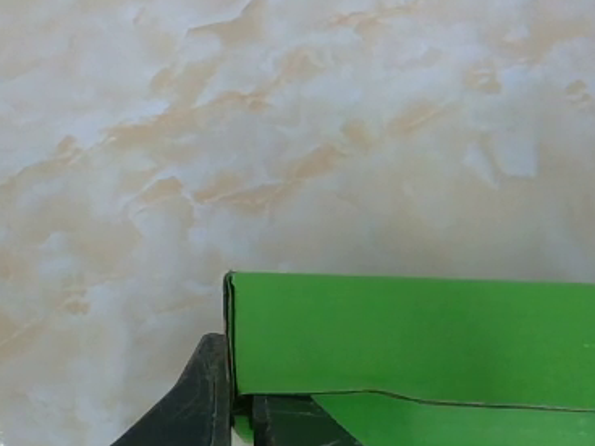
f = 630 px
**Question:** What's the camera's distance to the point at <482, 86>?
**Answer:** Roughly 21.4 centimetres

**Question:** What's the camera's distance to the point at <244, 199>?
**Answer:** Roughly 19.9 centimetres

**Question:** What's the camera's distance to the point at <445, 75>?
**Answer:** Roughly 21.4 centimetres

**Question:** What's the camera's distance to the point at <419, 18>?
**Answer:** Roughly 22.0 centimetres

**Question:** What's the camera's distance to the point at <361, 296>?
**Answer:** Roughly 11.1 centimetres

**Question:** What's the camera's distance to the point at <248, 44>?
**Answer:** Roughly 21.5 centimetres

